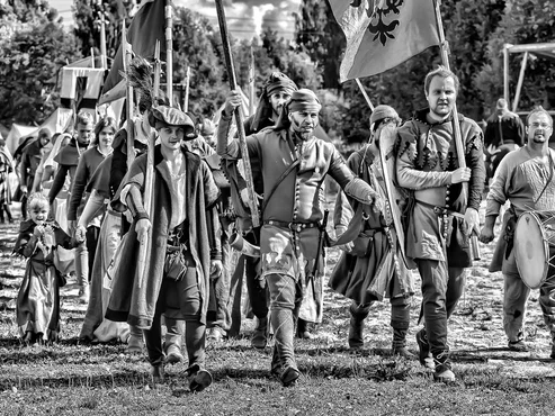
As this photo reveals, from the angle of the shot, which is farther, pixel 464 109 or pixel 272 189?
pixel 464 109

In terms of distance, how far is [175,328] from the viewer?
15.6 m

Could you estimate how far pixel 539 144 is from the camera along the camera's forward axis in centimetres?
1782

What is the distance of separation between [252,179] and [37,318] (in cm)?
341

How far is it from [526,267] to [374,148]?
5.83 feet

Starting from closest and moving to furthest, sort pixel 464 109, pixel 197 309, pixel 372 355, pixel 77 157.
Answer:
1. pixel 197 309
2. pixel 372 355
3. pixel 77 157
4. pixel 464 109

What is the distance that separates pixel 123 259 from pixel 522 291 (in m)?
4.51

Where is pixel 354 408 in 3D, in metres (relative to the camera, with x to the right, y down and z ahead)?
(0.46, 1.20, 13.38)

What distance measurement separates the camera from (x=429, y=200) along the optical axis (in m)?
15.6

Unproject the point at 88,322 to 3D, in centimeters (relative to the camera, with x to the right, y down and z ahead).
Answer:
(-158, 95, 1872)

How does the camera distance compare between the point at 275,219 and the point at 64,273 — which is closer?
the point at 275,219

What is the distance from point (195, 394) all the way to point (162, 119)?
6.10 feet

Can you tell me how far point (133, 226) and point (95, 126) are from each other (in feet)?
21.7

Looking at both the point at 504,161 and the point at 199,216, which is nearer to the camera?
the point at 199,216

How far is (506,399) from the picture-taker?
1402 centimetres

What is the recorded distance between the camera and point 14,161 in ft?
196

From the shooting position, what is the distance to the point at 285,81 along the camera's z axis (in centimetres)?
1800

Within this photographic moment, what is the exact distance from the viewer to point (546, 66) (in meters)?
59.6

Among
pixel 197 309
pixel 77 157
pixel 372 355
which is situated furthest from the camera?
pixel 77 157

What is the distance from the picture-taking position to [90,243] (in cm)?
2143

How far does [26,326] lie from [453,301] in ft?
13.2

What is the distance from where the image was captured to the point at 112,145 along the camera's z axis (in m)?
18.2

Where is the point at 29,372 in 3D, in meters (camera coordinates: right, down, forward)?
(-1.76, 1.17, 15.92)
